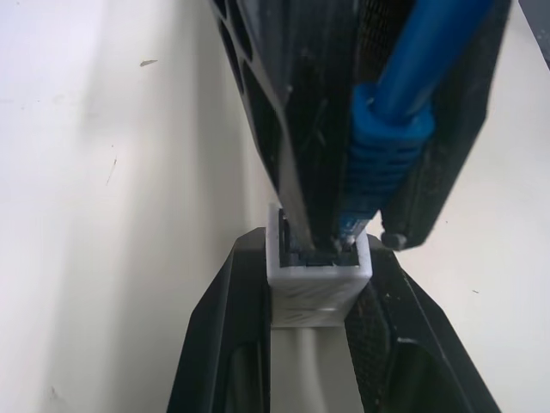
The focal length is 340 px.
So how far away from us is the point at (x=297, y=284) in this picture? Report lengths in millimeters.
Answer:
The point at (x=297, y=284) sits about 68 mm away.
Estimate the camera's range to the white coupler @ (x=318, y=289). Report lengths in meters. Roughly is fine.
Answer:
I'd say 0.07 m.
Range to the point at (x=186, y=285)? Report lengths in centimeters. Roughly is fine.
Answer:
Its depth is about 10 cm.
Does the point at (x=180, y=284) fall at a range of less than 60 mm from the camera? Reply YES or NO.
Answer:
NO
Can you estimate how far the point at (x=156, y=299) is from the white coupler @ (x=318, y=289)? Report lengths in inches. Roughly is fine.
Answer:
Around 2 in.
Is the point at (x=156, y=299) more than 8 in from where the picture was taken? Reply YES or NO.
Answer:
NO
